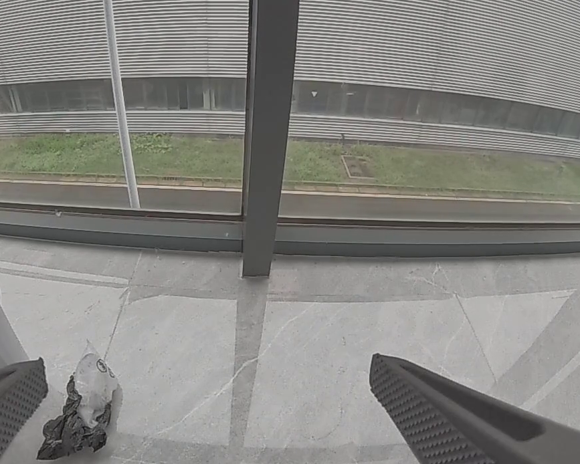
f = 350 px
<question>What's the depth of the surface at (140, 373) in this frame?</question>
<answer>23.6 inches or so.</answer>
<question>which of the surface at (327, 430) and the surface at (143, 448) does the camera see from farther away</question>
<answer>The surface at (327, 430) is farther.</answer>
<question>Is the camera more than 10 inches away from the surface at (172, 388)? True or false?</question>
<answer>true</answer>
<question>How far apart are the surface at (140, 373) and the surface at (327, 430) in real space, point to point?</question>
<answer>That's roughly 13.9 inches.</answer>
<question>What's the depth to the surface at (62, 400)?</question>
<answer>Looks like 20.4 inches.</answer>
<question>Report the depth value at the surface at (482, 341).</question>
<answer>Maybe 29.7 inches.</answer>
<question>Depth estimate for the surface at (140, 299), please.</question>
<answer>The depth is 28.4 inches.</answer>
